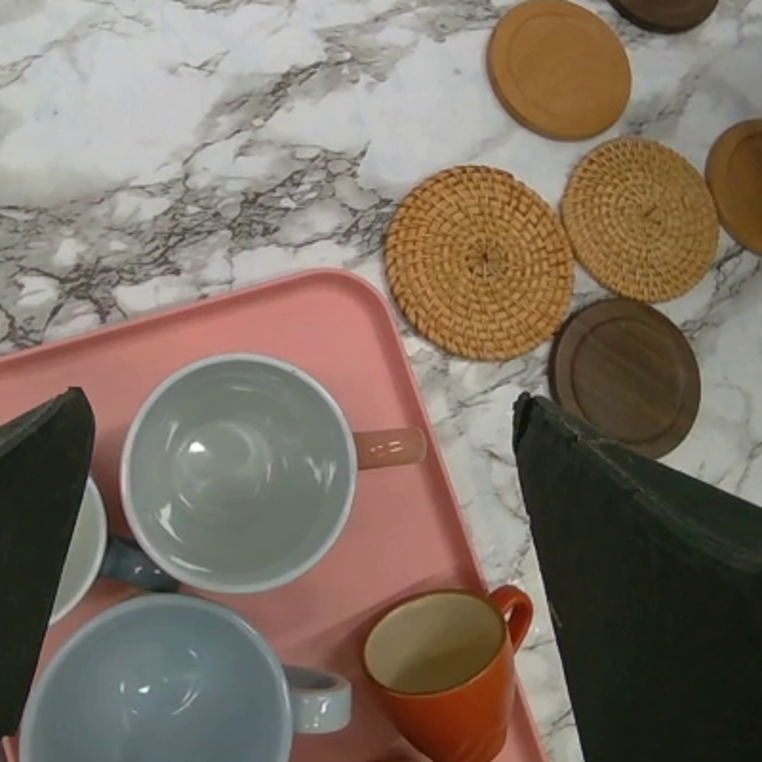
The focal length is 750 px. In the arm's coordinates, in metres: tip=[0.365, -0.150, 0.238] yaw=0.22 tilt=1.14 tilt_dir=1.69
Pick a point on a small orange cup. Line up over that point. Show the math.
Small orange cup: pixel (439, 652)
Where the gripper would land: (229, 468)
Error right in the image ≈ 0.095 m
Error up in the image ≈ -0.079 m
Image right, in the arm's axes = (cos(yaw), sin(yaw)) = (cos(0.22), sin(0.22)) = (0.976, 0.218)
Image up, in the arm's axes = (-sin(yaw), cos(yaw)) = (-0.218, 0.976)
Move = error right · image right + error up · image up = 0.095 · (0.976, 0.218) + (-0.079) · (-0.218, 0.976) = (0.110, -0.056) m
Target = tip + move = (0.365, -0.150) + (0.110, -0.056) = (0.475, -0.206) m
Length of the move = √(0.110² + (-0.056)²) = 0.123 m
Lined up to begin with (within 0.02 m)? 0.123 ≥ 0.02, so no
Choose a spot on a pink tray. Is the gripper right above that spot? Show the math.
Pink tray: pixel (320, 320)
Where the gripper would land: (229, 468)
Error right in the image ≈ 0.045 m
Error up in the image ≈ 0.075 m
Image right, in the arm's axes = (cos(yaw), sin(yaw)) = (cos(0.22), sin(0.22)) = (0.976, 0.218)
Image up, in the arm's axes = (-sin(yaw), cos(yaw)) = (-0.218, 0.976)
Move = error right · image right + error up · image up = 0.045 · (0.976, 0.218) + 0.075 · (-0.218, 0.976) = (0.028, 0.083) m
Target = tip + move = (0.365, -0.150) + (0.028, 0.083) = (0.393, -0.067) m
Length of the move = √(0.028² + 0.083²) = 0.088 m
Lined up (within 0.02 m)? 0.088 ≥ 0.02, so no
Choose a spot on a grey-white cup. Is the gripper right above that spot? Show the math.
Grey-white cup: pixel (164, 682)
Where the gripper would land: (229, 468)
Error right in the image ≈ -0.022 m
Error up in the image ≈ -0.084 m
Image right, in the arm's axes = (cos(yaw), sin(yaw)) = (cos(0.22), sin(0.22)) = (0.976, 0.218)
Image up, in the arm's axes = (-sin(yaw), cos(yaw)) = (-0.218, 0.976)
Move = error right · image right + error up · image up = -0.022 · (0.976, 0.218) + (-0.084) · (-0.218, 0.976) = (-0.003, -0.087) m
Target = tip + move = (0.365, -0.150) + (-0.003, -0.087) = (0.362, -0.237) m
Length of the move = √((-0.003)² + (-0.087)²) = 0.087 m
Lined up (within 0.02 m)? 0.087 ≥ 0.02, so no
